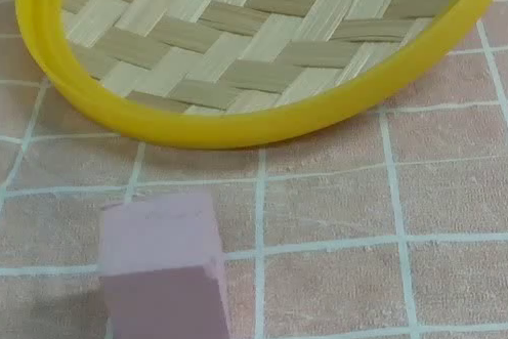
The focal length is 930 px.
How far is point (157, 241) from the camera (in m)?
0.274
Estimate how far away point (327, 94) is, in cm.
34.5
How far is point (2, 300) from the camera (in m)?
0.311
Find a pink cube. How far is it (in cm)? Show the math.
Position in the image: (163, 270)
Edge pixels: (99, 280), (224, 267)
Size in pixels = sqrt((224 - 99)^2 + (280 - 267)^2) = 126 px
Real size: about 3.6 cm
Distance from the camera = focal length * real size / size in pixels = 930 * 3.6 / 126 = 26.6 cm
